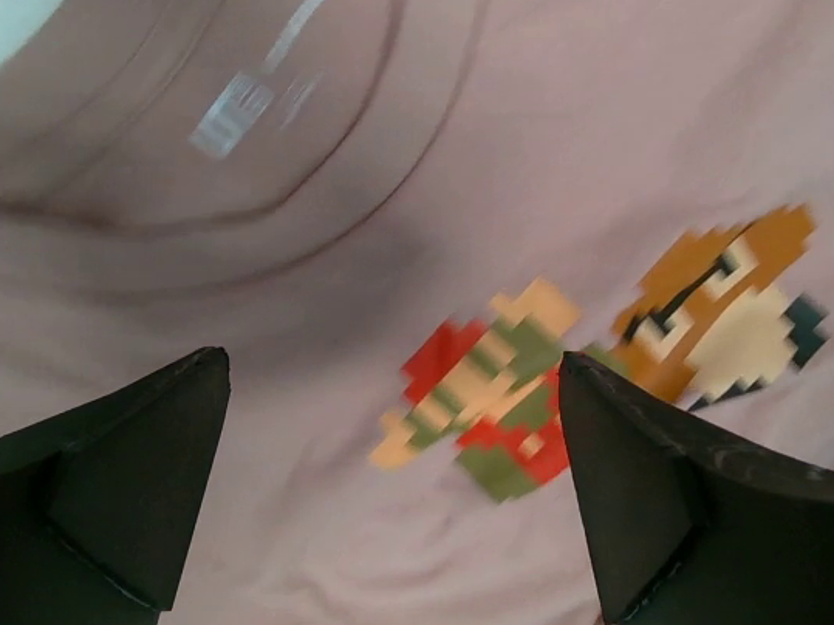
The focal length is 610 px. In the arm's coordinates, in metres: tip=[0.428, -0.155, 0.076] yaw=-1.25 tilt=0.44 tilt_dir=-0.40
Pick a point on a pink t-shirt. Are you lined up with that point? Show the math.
Pink t-shirt: at (398, 161)
Where the gripper would land: (343, 255)
Offset right in the image: about 0.019 m
Offset up in the image: about 0.031 m
Image right, in the arm's axes = (cos(yaw), sin(yaw)) = (cos(-1.25), sin(-1.25)) = (0.315, -0.949)
Image up, in the arm's axes = (-sin(yaw), cos(yaw)) = (0.949, 0.315)
Move = offset right * image right + offset up * image up = 0.019 * (0.315, -0.949) + 0.031 * (0.949, 0.315) = (0.035, -0.008) m
New position = tip + move = (0.428, -0.155) + (0.035, -0.008) = (0.463, -0.163) m
Distance to move = sqrt(0.035^2 + (-0.008)^2) = 0.036 m
Lined up (within 0.02 m)? 0.036 >= 0.02, so no
